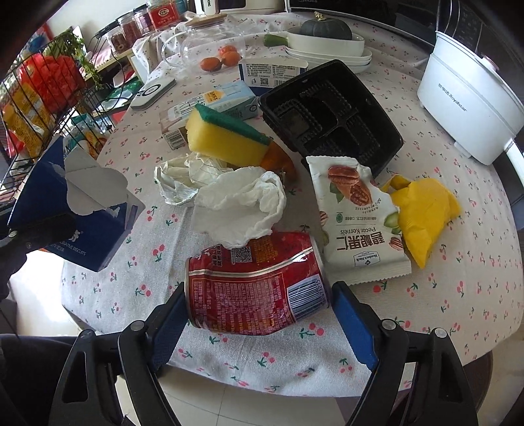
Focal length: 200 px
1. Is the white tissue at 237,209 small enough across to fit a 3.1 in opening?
Yes
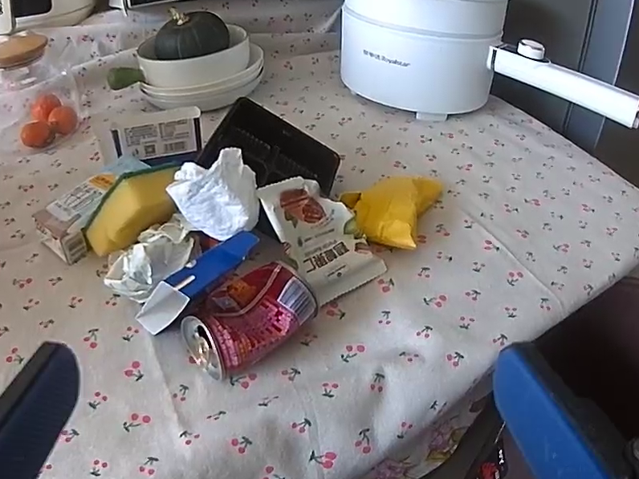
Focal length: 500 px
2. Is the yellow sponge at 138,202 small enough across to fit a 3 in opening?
Yes
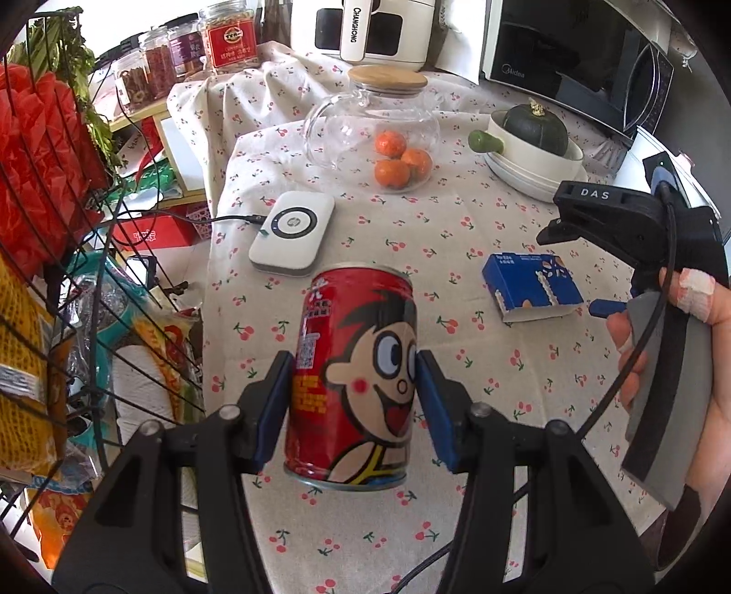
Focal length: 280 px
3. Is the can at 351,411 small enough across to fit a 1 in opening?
No
